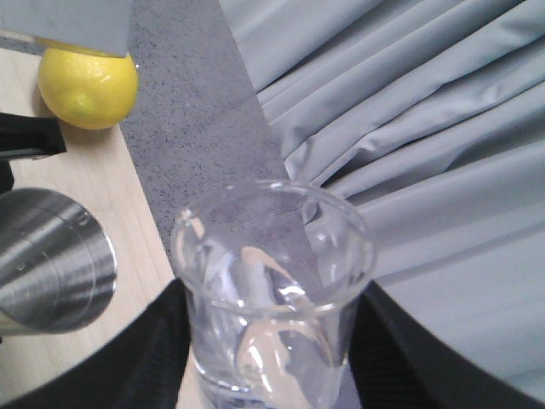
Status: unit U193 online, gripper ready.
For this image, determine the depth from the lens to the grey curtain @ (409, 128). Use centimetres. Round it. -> 55
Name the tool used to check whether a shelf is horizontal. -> A spirit level
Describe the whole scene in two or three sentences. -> A clear glass stands in front of dark gripper fingers, close to the camera. To the left, a shiny metal cup and a round yellow object sit on a pale wooden surface. Grey fabric hangs in folds in the background, beyond a speckled grey surface.
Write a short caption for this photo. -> A clear glass near dark gripper fingers, with a metal cup and a yellow object close by.
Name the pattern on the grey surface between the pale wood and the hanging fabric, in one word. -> Speckled
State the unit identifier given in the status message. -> U193
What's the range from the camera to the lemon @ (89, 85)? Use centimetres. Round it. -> 28
